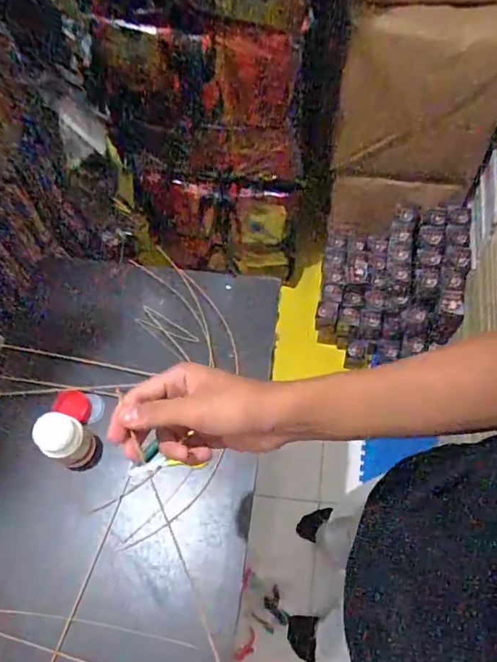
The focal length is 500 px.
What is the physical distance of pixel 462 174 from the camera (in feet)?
4.656

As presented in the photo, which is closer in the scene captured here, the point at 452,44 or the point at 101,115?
the point at 452,44

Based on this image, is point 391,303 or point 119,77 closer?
point 119,77

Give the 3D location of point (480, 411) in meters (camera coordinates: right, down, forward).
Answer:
(0.190, 0.068, 0.399)

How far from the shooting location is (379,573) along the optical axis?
45.6 cm

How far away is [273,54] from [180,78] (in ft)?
0.632

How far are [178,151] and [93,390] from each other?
0.778 metres

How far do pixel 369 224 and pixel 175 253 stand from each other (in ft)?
1.875

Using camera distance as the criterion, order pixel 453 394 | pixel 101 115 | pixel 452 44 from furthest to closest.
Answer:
pixel 101 115 > pixel 452 44 > pixel 453 394

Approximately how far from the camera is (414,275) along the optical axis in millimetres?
1389

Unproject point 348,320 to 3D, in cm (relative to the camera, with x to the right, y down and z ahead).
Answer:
(29.0, -1.5, 148.1)

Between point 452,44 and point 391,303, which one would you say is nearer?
point 452,44

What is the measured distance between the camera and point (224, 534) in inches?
25.09

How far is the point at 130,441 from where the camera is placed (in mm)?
400

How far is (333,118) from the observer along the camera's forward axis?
129.4 centimetres

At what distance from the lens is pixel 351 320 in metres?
1.477

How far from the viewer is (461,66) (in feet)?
3.829

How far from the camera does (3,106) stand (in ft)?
3.257

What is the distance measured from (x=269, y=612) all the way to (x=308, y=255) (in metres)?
1.061

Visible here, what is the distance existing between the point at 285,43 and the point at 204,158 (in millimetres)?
304

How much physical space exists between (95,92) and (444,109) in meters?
0.778

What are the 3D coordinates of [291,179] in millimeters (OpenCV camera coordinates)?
(114, -370, 1406)

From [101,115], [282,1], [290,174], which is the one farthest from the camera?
[290,174]
